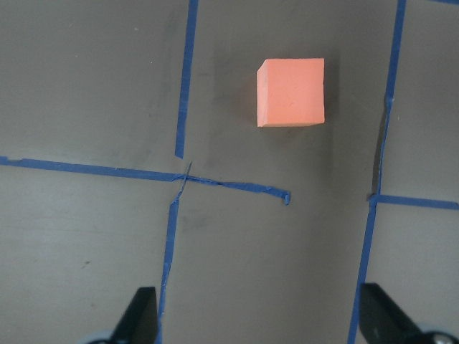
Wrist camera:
**Question:** For the next grasp on the orange block, shift left or shift right?
A) right
B) left
**Answer:** A

**Question:** Need the vertical delta between the gripper's pointing axis and the orange block in gripper coordinates.
A) 5 inches down
B) 5 inches up
**Answer:** B

